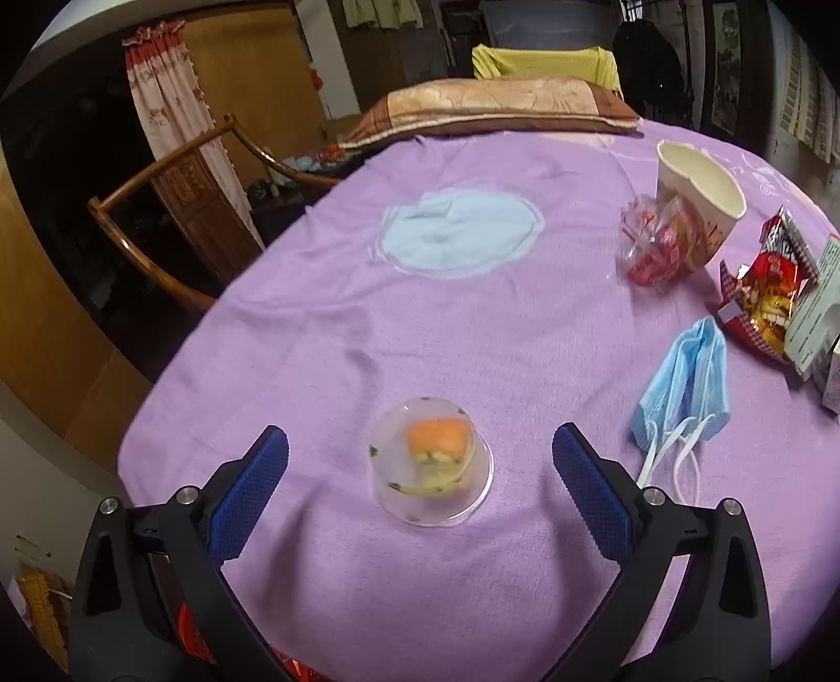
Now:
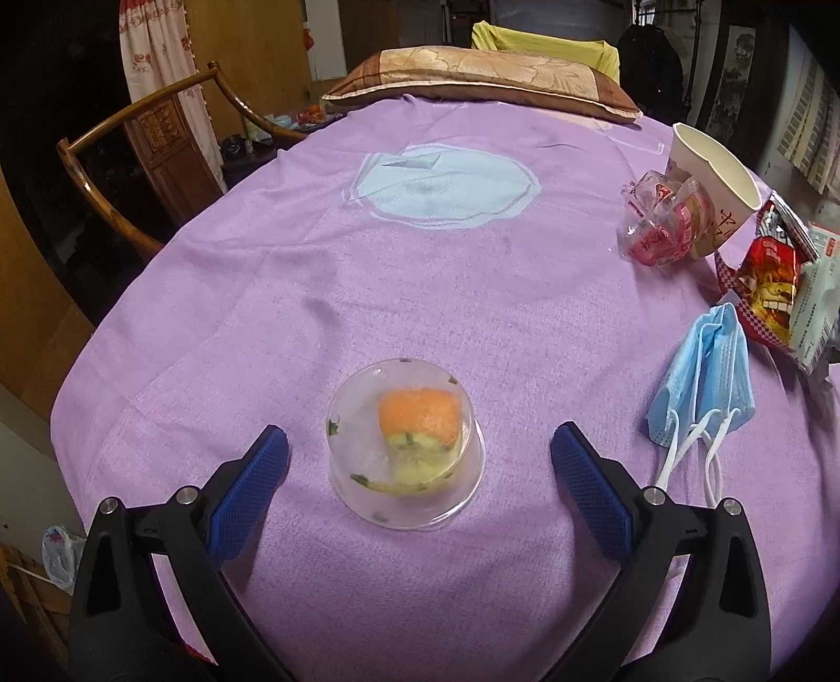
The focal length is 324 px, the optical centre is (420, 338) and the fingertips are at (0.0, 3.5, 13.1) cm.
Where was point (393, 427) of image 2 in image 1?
[418, 448]
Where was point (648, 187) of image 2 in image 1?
[636, 213]
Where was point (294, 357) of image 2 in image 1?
[340, 399]
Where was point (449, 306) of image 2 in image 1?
[463, 347]
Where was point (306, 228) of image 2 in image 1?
[340, 286]
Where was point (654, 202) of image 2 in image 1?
[642, 227]
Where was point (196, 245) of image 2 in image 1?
[244, 305]
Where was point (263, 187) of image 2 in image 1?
[297, 247]
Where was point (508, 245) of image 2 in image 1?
[513, 286]
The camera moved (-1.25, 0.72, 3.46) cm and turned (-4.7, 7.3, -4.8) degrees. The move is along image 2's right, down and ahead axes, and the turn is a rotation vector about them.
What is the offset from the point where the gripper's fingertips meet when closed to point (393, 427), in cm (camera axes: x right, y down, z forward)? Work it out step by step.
In image 1: (418, 448)
Lens distortion: small
Corrected for the turn = (418, 448) rotated by (4.7, -7.3, 4.8) degrees = (369, 418)
Parallax in x = 369 - 393 = -24 px
Pixels from centre = 369 - 420 = -51 px
Depth = (focal length × move right - pixels from centre × move ahead) / parallax = (324 × (-1.25) - (-51) × 3.46) / (-24) = (-405 - (-176.46)) / (-24) = -228.54 / (-24) = 9.5 cm
Right of the camera = (x - centre x) × depth / focal length = (393 - 420) × 9.5 / 324 = -0.8 cm
Down from the camera = (y - centre y) × depth / focal length = (427 - 338) × 9.5 / 324 = 2.6 cm
Offset = (right, down, depth) - fingertips = (-0.8, 2.6, 9.5) - (0.0, 3.5, 13.1) = (-0.8, -0.9, -3.6) cm
Between the fingers? maybe
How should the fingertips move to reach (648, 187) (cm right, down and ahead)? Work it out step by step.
In image 1: (636, 213)
Lens distortion: too large to triangulate
Depth by eye ≈ 15.2 cm
Right of the camera ≈ 14.5 cm
Down from the camera ≈ -9.6 cm
Offset = (right, down, depth) - fingertips = (14.5, -9.6, 15.2) - (0.0, 3.5, 13.1) = (14.5, -13.1, 2.1) cm
Between the fingers? no
